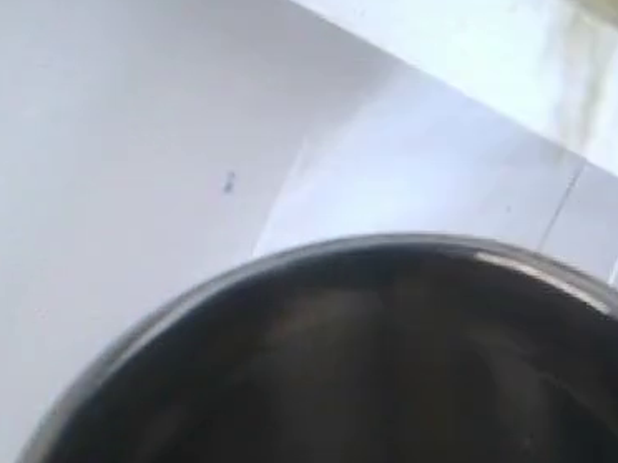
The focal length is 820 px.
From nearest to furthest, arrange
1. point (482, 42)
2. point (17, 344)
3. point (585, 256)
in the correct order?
point (482, 42) → point (17, 344) → point (585, 256)

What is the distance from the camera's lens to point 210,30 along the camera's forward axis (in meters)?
0.50

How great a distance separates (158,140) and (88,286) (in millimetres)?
92

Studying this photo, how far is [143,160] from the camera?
48.6 centimetres

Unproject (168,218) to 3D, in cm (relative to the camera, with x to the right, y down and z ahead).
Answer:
(-8.1, -0.8, 48.5)

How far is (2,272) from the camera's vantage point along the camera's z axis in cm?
47.1

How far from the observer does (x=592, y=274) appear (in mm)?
520

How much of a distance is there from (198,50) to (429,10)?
17.2 centimetres

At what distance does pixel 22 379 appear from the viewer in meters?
0.47

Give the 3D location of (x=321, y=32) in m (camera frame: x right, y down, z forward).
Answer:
(0.008, -0.122, 0.505)

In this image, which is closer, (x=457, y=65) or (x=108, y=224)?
(x=457, y=65)

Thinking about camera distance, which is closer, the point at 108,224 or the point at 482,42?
the point at 482,42

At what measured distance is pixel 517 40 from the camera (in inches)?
14.01

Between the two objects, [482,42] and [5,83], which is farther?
[5,83]

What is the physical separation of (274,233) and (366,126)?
8.7cm

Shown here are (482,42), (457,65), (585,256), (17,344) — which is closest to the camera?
(482,42)

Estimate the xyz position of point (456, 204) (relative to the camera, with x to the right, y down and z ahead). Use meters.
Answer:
(0.093, -0.017, 0.510)

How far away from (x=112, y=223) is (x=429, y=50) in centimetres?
20.4

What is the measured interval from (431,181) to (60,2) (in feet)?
0.78

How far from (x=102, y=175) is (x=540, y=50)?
0.847ft

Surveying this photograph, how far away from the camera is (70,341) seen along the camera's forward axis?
18.60 inches

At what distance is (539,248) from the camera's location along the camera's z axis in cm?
51.6

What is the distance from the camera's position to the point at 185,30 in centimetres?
49.6
